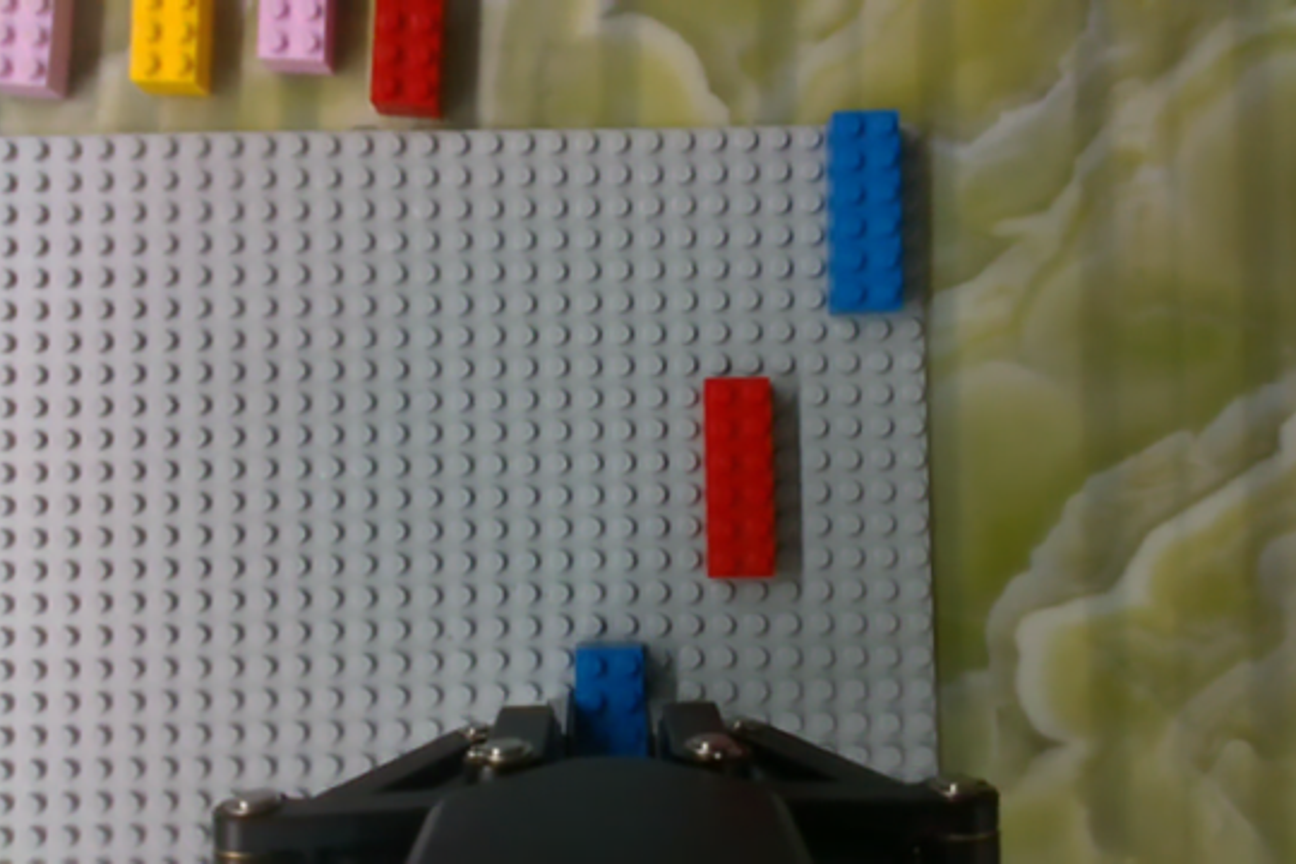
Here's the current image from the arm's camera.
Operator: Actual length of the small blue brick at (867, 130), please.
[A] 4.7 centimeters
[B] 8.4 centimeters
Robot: A
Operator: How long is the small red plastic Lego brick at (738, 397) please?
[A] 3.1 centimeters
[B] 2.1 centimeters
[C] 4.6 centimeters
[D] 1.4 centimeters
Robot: C
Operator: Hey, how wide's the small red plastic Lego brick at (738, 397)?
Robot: 1.6 centimeters
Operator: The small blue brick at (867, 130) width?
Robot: 1.7 centimeters
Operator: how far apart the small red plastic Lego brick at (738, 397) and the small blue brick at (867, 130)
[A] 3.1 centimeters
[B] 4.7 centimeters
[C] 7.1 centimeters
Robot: C
